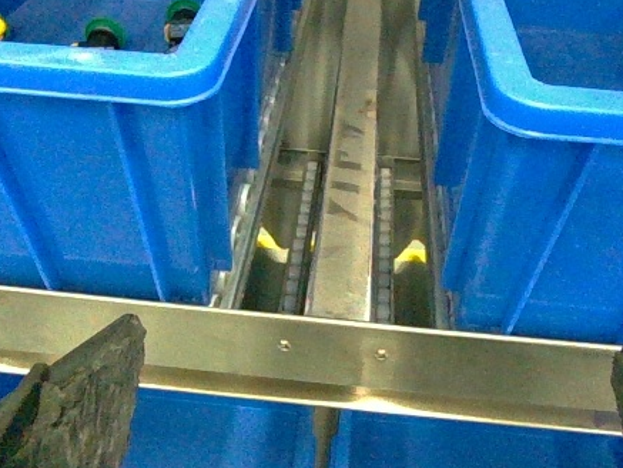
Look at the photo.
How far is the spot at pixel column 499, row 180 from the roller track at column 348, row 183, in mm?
159 mm

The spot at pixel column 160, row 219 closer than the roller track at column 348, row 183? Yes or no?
Yes

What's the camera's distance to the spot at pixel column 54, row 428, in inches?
3.1 in

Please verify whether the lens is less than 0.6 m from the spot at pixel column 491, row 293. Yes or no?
Yes

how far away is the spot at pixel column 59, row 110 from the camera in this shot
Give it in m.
0.231 m

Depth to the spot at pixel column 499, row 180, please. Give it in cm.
24.3 cm

